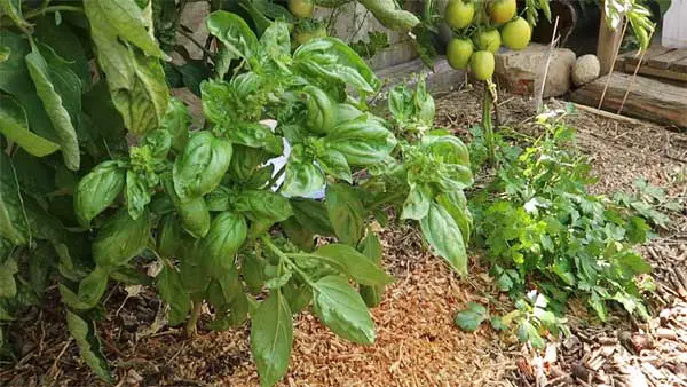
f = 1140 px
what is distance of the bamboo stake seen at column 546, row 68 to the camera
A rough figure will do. 3.5 m
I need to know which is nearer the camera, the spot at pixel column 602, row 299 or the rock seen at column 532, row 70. the spot at pixel column 602, row 299
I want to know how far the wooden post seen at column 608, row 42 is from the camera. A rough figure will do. 3.9 m
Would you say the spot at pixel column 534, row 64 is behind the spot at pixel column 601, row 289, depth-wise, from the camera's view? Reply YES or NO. YES
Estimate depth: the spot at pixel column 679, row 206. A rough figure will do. 3.2 m
